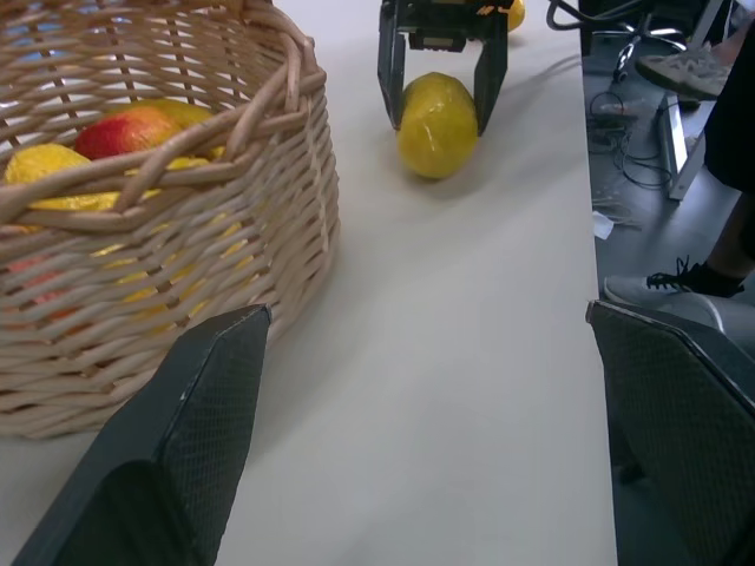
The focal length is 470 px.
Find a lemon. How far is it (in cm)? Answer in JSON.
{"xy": [437, 136], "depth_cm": 27.1}
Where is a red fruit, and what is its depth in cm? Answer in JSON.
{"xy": [137, 129], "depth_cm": 22.6}
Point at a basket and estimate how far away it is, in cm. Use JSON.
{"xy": [103, 288], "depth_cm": 12.8}
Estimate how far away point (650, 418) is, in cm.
8.0
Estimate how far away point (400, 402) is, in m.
0.184
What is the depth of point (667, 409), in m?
0.075
